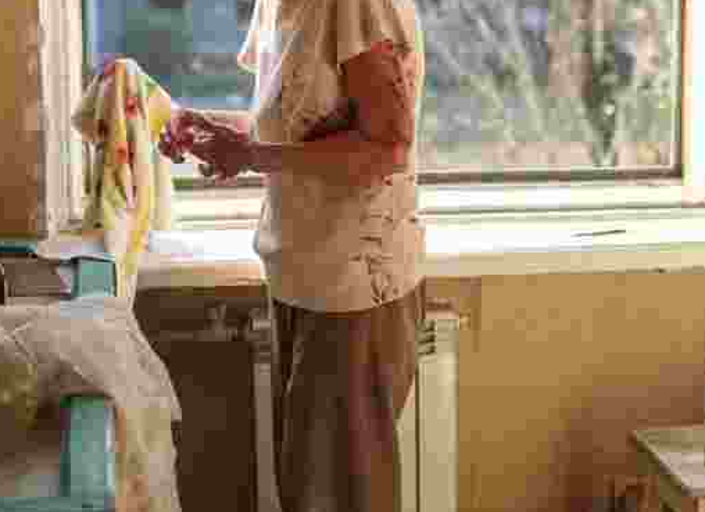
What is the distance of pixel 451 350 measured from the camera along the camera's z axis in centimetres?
295

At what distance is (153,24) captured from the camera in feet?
36.4

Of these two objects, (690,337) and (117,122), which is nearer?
(117,122)

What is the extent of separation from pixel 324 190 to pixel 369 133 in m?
0.13

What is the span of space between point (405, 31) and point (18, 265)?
2.38ft

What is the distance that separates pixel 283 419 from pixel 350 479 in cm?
15

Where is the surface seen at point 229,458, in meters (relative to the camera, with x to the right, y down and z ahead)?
(-0.23, 0.38, 3.11)

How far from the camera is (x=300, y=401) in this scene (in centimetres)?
256

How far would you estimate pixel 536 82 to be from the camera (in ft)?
19.1

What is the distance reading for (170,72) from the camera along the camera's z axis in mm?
9681

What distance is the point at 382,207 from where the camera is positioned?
2.47 meters

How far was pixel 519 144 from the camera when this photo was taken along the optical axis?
5.81m

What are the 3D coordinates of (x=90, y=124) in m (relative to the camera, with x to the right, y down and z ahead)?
(-0.43, -0.22, 2.71)

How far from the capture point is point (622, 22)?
5442 millimetres

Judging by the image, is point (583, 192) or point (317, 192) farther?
point (583, 192)

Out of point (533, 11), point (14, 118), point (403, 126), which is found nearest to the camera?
point (403, 126)

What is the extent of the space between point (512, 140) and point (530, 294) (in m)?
2.79

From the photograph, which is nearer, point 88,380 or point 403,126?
point 88,380

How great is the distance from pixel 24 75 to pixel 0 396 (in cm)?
104

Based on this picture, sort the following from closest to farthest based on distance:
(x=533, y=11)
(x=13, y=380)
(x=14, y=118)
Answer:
(x=13, y=380) < (x=14, y=118) < (x=533, y=11)

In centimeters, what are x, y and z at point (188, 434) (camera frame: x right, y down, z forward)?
(-31, 33, 309)

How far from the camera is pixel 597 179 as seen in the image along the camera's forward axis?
3253 mm

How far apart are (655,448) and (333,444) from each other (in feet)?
2.13
